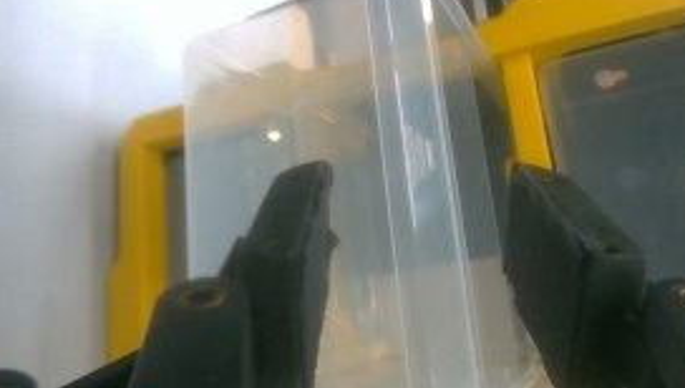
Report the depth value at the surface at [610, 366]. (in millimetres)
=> about 75 mm
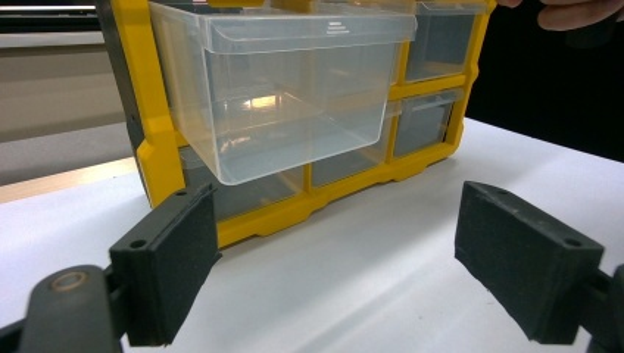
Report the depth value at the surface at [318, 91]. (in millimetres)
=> about 182 mm
